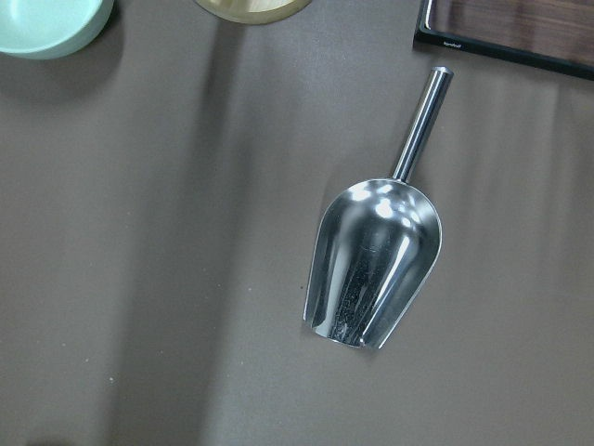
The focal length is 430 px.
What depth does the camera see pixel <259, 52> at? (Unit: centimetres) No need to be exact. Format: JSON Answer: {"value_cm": 39}
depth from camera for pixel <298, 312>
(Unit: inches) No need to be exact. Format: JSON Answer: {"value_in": 15}
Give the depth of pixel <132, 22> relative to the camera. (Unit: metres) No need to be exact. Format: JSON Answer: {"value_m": 0.38}
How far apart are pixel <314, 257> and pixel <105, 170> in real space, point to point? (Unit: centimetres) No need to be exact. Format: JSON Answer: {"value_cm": 20}
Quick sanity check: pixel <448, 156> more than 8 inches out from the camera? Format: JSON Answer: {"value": true}
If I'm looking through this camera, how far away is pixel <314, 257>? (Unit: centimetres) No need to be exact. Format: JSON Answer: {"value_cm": 37}
